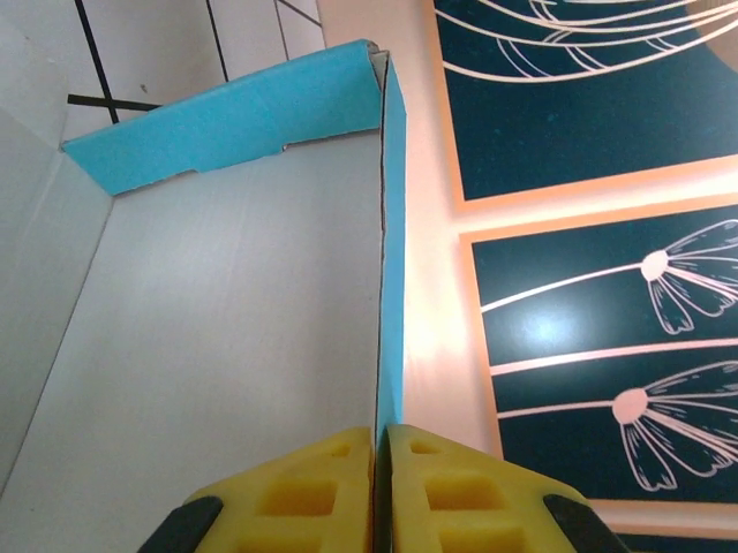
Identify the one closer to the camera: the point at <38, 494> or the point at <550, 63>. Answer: The point at <38, 494> is nearer the lens.
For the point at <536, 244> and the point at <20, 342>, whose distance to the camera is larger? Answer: The point at <536, 244> is the farther one.
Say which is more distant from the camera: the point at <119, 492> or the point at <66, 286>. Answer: That would be the point at <66, 286>.
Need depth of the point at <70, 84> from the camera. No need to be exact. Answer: 18 centimeters or so.
